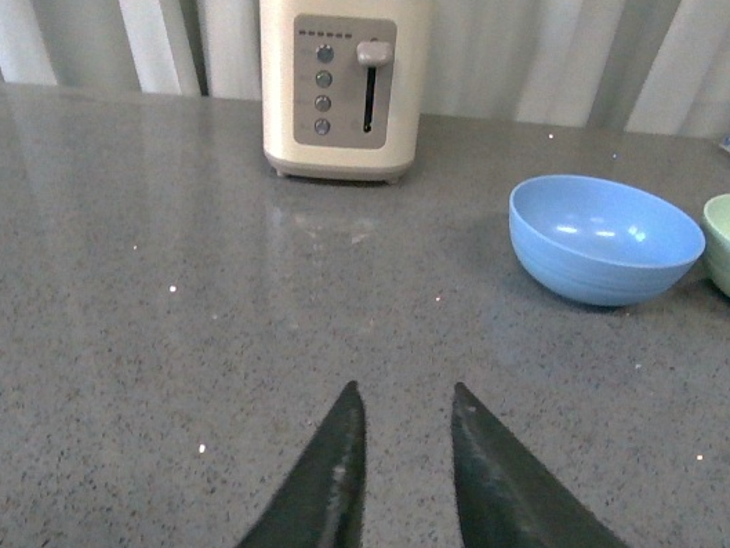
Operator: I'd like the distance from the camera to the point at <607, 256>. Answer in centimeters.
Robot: Looks like 44.7 cm.
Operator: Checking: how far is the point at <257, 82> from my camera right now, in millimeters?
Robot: 765 mm.
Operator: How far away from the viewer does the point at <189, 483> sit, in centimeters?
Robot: Approximately 25.6 cm.
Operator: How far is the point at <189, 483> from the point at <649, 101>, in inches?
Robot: The distance is about 29.3 in.
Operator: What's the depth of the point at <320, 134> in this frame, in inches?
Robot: Depth: 19.9 in.
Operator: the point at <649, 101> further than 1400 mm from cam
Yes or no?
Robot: no
